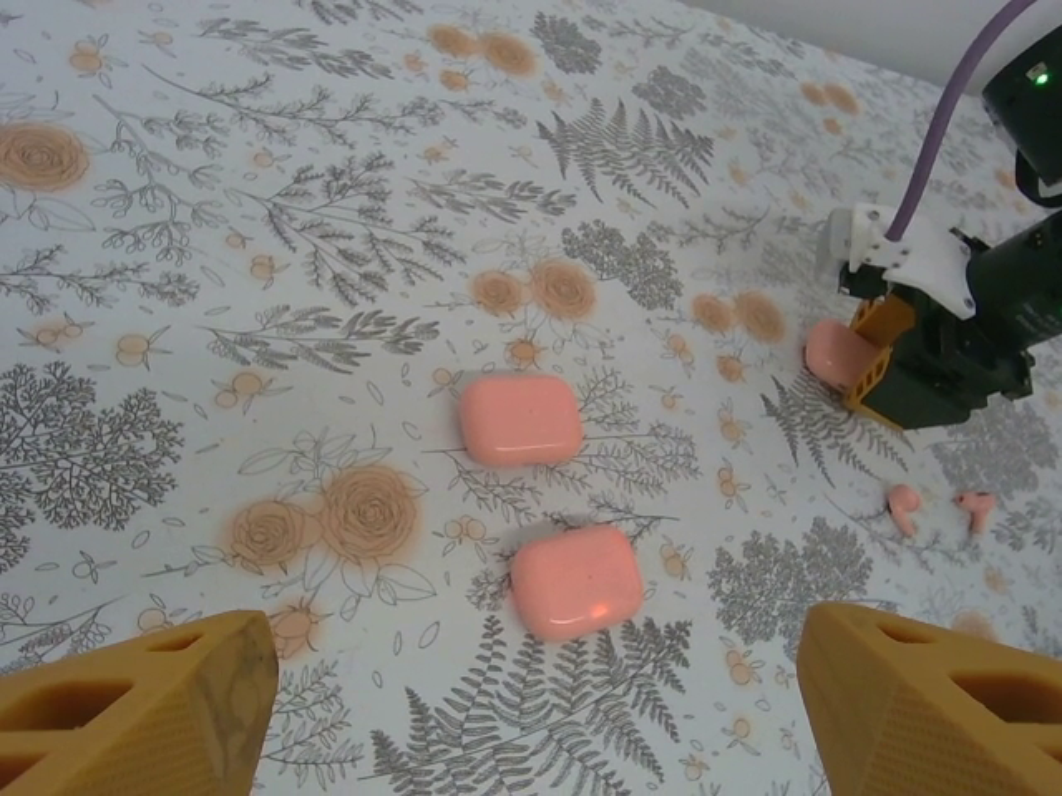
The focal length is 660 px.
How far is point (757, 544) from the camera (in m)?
0.355
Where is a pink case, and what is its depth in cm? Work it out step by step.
Pixel: (576, 579)
Edges: (514, 600), (637, 566)
Span in the image = √((637 − 514)² + (600 − 566)²) = 128 px
Real span ≈ 6.0 cm
Depth = focal length × real span ÷ span in the image = 660 × 6.0 ÷ 128 = 30.9 cm
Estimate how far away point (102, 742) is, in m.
0.062
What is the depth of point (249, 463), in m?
0.273
